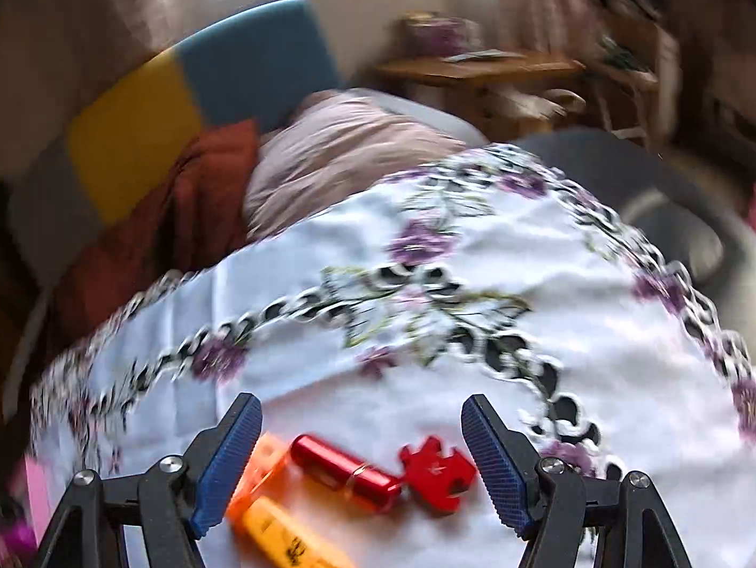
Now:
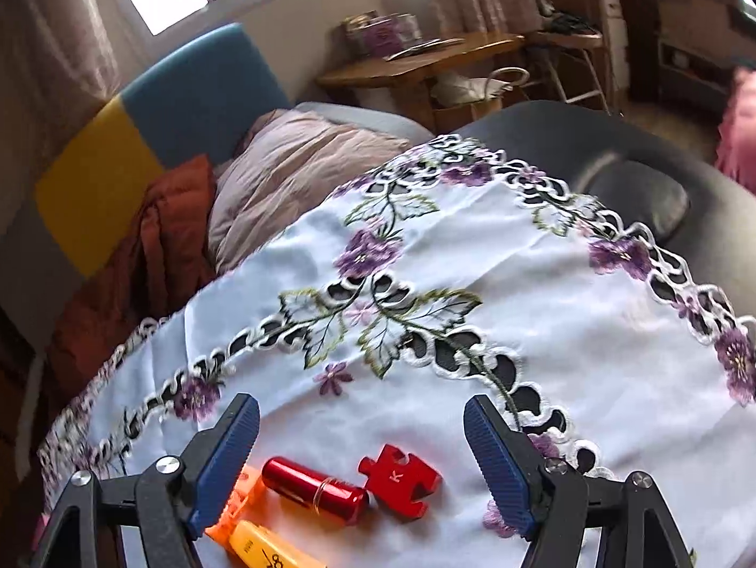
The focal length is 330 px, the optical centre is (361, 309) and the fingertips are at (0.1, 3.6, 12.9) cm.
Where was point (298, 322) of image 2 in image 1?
[342, 298]
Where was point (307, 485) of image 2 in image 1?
[338, 468]
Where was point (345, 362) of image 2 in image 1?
[390, 347]
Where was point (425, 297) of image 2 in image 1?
[476, 295]
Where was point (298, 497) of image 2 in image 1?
[330, 479]
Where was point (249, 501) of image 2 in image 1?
[272, 477]
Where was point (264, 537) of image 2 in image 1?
[286, 518]
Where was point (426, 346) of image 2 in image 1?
[474, 343]
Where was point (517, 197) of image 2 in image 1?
[570, 216]
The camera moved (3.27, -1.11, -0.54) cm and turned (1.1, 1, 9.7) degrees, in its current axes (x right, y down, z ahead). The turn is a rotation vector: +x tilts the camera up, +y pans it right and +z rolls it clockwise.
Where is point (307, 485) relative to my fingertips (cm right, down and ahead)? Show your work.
Match in image 1: (338, 468)
Lens distortion: too large to triangulate
Depth by eye ≈ 16.9 cm
Right of the camera ≈ -3.1 cm
Down from the camera ≈ 10.1 cm
From the fingertips = (right, down, depth) − fingertips = (-3.1, 10.1, 16.9) − (0.1, 3.6, 12.9) = (-3.2, 6.5, 4.0) cm
Is that point where the fingertips would close? no
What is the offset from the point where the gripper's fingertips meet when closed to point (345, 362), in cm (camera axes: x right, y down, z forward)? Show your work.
Match in image 1: (390, 347)
Lens distortion: small
Without the rotation = (390, 347) rotated by (-1.1, -1, -9.7) degrees = (391, 348)
Disparity in x = 391 − 345 = 46 px
Pixels from centre = 391 − 361 = 30 px
Depth = (focal length × move right − pixels from centre × move ahead) ÷ disparity = (330 × 3.27 − 30 × (-0.54)) ÷ 46 = (1079.1 − (-16.2)) ÷ 46 = 1095.3 ÷ 46 = 23.8 cm
Right of the camera = (x − centre x) × depth ÷ focal length = (345 − 361) × 23.8 ÷ 330 = -1.2 cm
Down from the camera = (y − centre y) × depth ÷ focal length = (362 − 309) × 23.8 ÷ 330 = 3.8 cm
From the fingertips = (right, down, depth) − fingertips = (-1.2, 3.8, 23.8) − (0.1, 3.6, 12.9) = (-1.3, 0.2, 10.9) cm
Is that point where the fingertips would close? no
